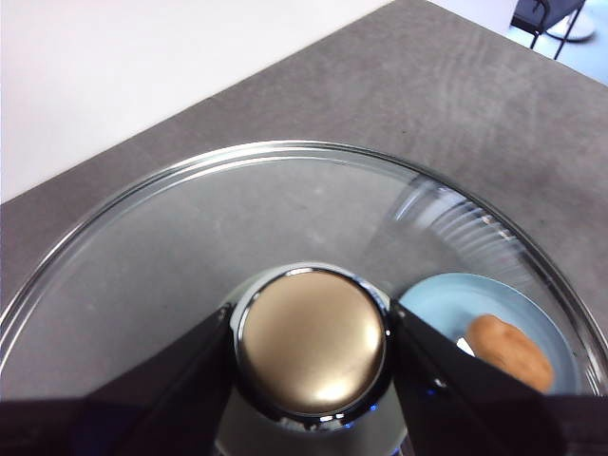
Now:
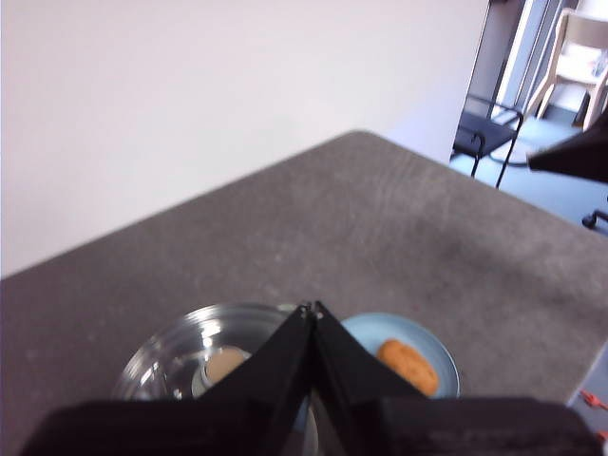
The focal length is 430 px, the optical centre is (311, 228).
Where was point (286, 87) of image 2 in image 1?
out of view
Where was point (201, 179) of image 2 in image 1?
[209, 74]
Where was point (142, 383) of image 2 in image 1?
hidden
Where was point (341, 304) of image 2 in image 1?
[407, 256]
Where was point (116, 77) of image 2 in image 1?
out of view
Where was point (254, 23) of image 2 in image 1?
out of view
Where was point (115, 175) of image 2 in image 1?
[92, 76]
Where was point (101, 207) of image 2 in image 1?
[80, 122]
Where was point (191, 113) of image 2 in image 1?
out of view
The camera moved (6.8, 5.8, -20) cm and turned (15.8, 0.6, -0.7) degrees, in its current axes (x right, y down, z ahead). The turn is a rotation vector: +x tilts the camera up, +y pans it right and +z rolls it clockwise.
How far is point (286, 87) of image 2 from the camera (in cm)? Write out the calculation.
Same point in image 1: out of view, so can't triangulate
Estimated depth ≈ 101.7 cm
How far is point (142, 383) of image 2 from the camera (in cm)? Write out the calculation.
Same point in image 1: hidden, so can't triangulate
Estimated depth ≈ 47.0 cm
